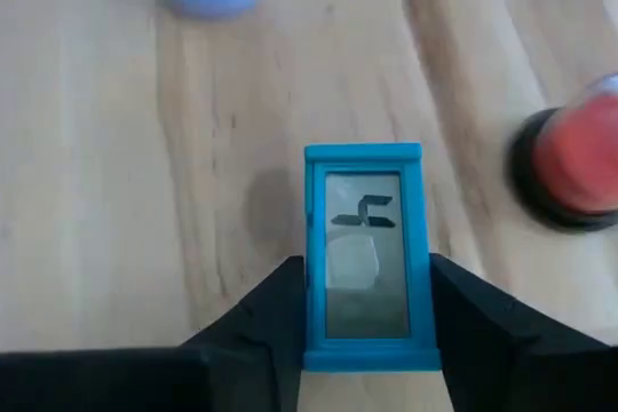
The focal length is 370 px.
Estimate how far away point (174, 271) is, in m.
0.120
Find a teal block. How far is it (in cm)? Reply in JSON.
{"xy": [365, 254], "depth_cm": 10.2}
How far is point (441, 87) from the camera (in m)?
0.144
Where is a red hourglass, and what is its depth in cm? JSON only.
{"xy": [597, 160], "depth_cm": 10.4}
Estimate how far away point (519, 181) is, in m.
0.132
